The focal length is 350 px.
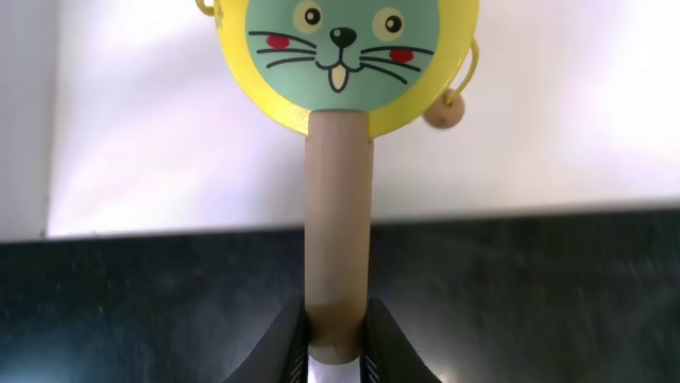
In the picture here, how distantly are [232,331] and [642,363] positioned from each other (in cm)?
25.6

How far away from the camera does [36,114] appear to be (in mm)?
144

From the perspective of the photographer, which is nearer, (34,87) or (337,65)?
(337,65)

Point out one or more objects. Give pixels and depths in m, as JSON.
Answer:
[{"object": "cat-face rattle", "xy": [340, 44], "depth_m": 0.070}]

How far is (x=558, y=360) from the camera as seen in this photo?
21.5cm

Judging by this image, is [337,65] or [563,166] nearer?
[337,65]

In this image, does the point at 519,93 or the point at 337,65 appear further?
the point at 519,93

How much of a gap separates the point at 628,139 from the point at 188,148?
0.180 metres

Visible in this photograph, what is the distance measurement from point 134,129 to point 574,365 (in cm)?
27.7

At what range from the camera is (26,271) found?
0.227 metres

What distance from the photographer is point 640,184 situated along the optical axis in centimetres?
13.7

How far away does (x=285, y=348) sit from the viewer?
68mm

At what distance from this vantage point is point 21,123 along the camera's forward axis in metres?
0.137

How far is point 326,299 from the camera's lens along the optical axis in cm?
8.1

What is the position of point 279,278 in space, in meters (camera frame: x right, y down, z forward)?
(-0.037, 0.053, 0.222)

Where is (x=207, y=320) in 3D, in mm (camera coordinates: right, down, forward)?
(-84, 81, 222)

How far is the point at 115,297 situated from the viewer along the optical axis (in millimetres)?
225

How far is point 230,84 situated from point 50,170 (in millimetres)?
83
